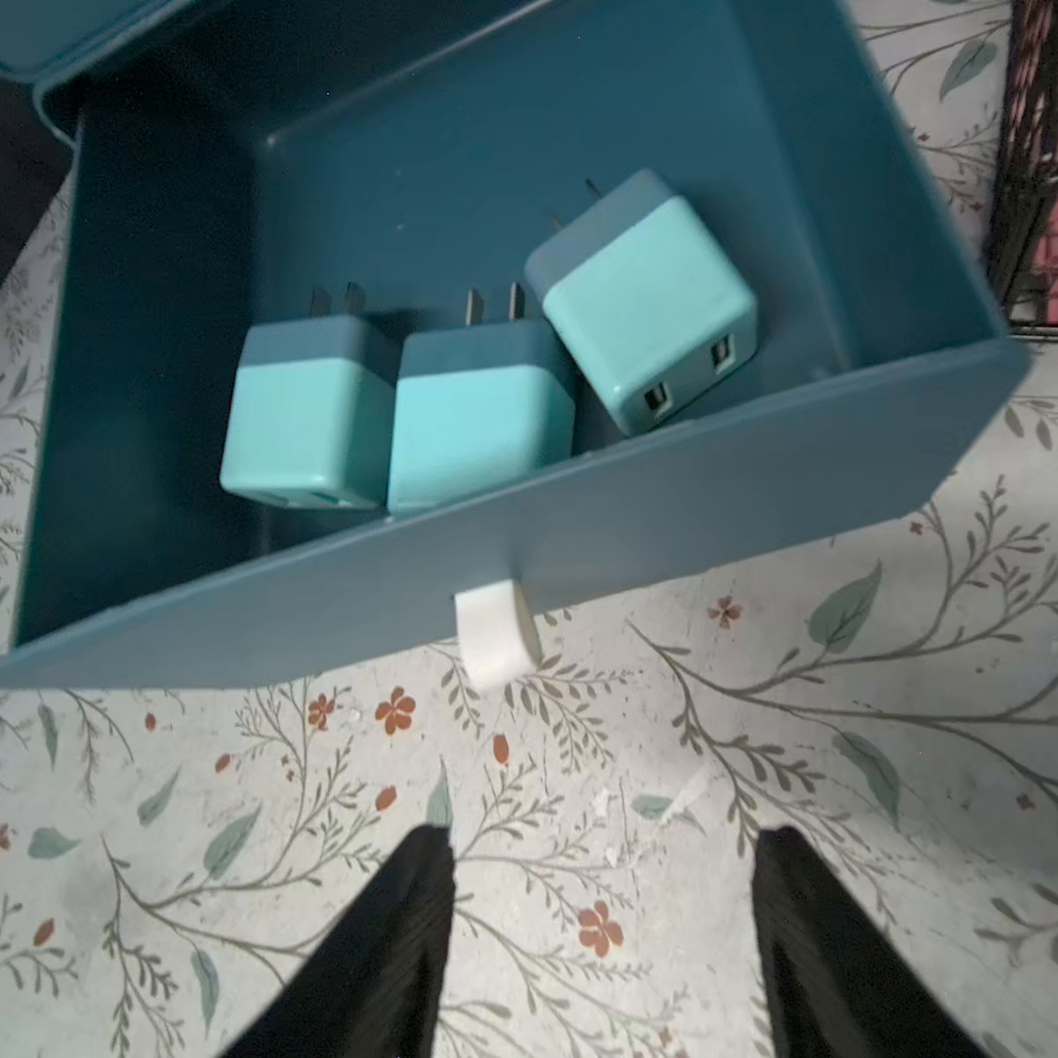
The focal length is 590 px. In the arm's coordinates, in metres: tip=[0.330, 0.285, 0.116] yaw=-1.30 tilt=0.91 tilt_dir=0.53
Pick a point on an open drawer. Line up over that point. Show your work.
Open drawer: pixel (428, 585)
Where the gripper would land: (719, 827)
Error right in the image: about -0.037 m
Error up in the image: about 0.043 m
Image right, in the arm's axes = (cos(yaw), sin(yaw)) = (cos(-1.30), sin(-1.30)) = (0.267, -0.964)
Image up, in the arm's axes = (-sin(yaw), cos(yaw)) = (0.964, 0.267)
Move = error right * image right + error up * image up = -0.037 * (0.267, -0.964) + 0.043 * (0.964, 0.267) = (0.032, 0.047) m
Target = tip + move = (0.330, 0.285) + (0.032, 0.047) = (0.362, 0.332) m
Length of the move = sqrt(0.032^2 + 0.047^2) = 0.057 m
Lined up before the move (within 0.02 m)? 0.057 >= 0.02, so no
